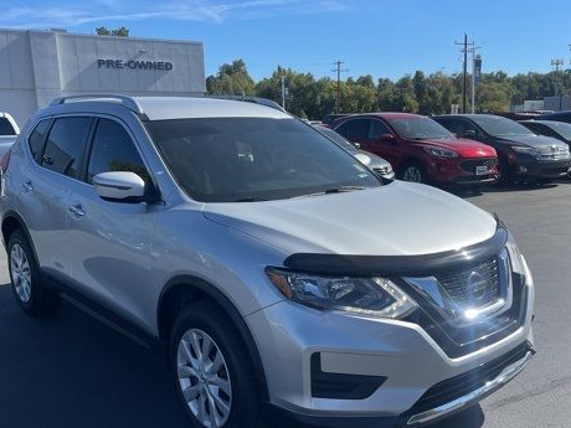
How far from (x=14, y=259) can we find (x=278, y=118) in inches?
113

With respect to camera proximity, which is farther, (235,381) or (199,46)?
(199,46)

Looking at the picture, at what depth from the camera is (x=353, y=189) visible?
4.00 metres

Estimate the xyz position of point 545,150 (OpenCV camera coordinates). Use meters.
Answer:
(5.93, -1.44, 13.92)

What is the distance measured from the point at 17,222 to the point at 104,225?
1.94 m

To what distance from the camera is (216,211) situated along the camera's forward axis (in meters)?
3.30

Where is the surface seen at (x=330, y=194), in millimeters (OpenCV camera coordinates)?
(281, -122, 3806)

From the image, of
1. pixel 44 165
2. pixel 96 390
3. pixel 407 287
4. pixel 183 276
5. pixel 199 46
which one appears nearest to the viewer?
pixel 407 287

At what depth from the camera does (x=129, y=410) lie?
12.4ft

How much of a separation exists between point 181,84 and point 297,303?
133 ft

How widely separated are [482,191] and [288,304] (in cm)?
1185

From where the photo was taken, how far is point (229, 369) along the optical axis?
119 inches

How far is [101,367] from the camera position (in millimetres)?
4423

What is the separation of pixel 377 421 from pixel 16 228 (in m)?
4.20

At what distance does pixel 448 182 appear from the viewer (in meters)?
12.2

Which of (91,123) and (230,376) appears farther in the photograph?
(91,123)

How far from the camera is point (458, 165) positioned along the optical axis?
12.2 metres

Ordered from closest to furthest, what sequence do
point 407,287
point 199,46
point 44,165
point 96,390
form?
point 407,287, point 96,390, point 44,165, point 199,46

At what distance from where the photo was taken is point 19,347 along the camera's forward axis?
15.9ft

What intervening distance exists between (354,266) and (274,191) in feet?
3.67

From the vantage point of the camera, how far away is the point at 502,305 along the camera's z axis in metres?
3.09

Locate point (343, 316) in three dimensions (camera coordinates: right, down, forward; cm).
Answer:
(25, 45, 268)

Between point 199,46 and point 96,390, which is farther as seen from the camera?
point 199,46
